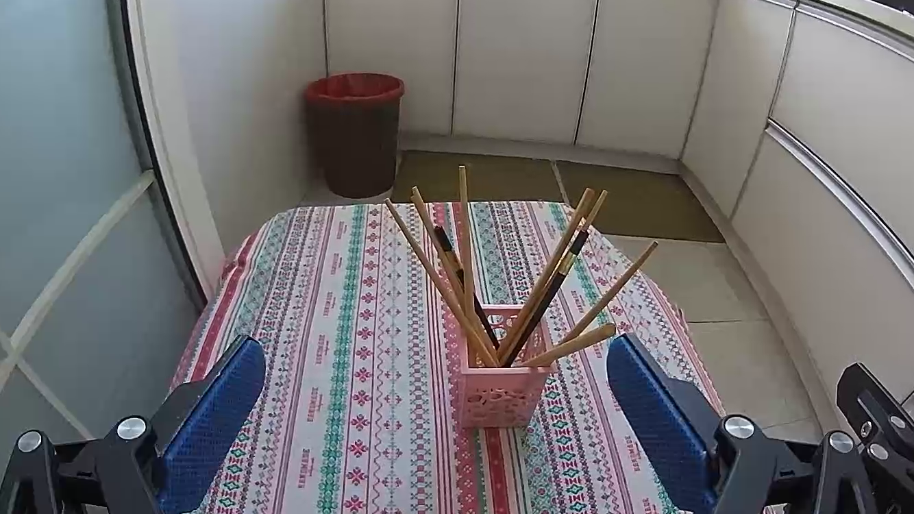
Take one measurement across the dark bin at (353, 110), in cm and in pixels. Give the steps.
Actual size ≈ 25.0 cm
Opposite edges: (308, 135), (397, 135)
Apparent size = 397 − 308 = 89 px
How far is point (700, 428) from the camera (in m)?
0.066
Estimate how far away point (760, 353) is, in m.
0.723
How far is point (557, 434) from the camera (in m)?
0.362
